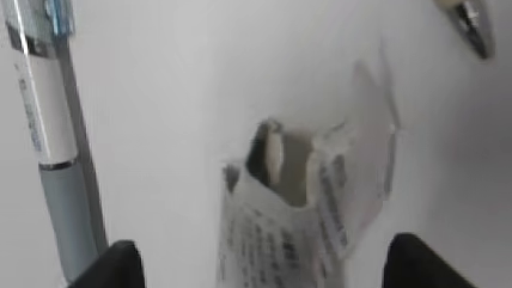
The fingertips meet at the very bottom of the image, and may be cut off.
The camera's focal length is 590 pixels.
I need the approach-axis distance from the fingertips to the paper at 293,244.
0.6 cm
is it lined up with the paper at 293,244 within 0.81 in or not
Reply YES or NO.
YES
